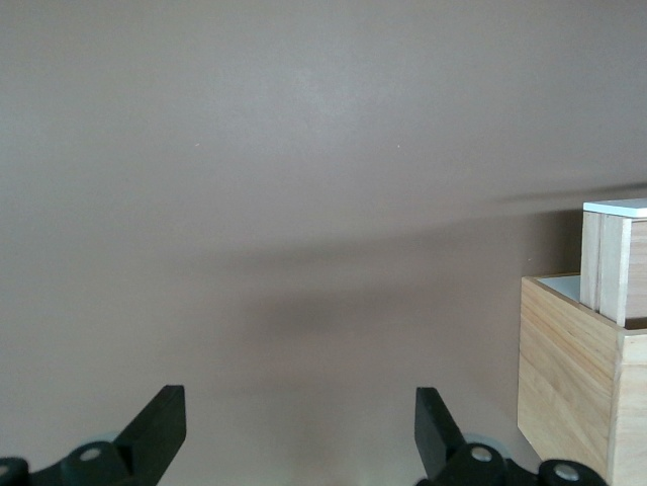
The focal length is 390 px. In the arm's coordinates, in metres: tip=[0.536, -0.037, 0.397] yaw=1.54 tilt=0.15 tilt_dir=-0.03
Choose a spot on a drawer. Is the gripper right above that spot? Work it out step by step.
Drawer: at (606, 259)
Going straight down, the gripper lands at: (319, 223)
Gap right in the image: about 0.315 m
Gap up in the image: about -0.019 m
Image right, in the arm's axes = (cos(yaw), sin(yaw)) = (cos(1.54), sin(1.54)) = (0.031, 1.000)
Image up, in the arm's axes = (-sin(yaw), cos(yaw)) = (-1.000, 0.031)
Move = gap right * image right + gap up * image up = 0.315 * (0.031, 1.000) + (-0.019) * (-1.000, 0.031) = (0.029, 0.314) m
Goal = tip + move = (0.536, -0.037) + (0.029, 0.314) = (0.565, 0.277) m
Distance to move = sqrt(0.029^2 + 0.314^2) = 0.315 m
Lined up (within 0.02 m)? 0.315 >= 0.02, so no
